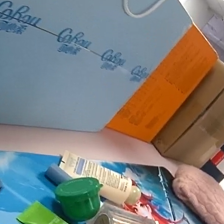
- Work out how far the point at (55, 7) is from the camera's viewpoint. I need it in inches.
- The estimated depth of the point at (55, 7) from the camera is 10.6 in.
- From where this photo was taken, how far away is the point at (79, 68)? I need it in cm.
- Relative to the camera, the point at (79, 68) sits at a depth of 35.8 cm.
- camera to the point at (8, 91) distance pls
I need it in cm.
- The point at (8, 91) appears at a camera distance of 30.8 cm.
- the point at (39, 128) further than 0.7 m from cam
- no
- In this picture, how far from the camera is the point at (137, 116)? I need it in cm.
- Along the camera's viewing axis, the point at (137, 116) is 60.8 cm out.
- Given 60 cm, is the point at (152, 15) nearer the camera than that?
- yes
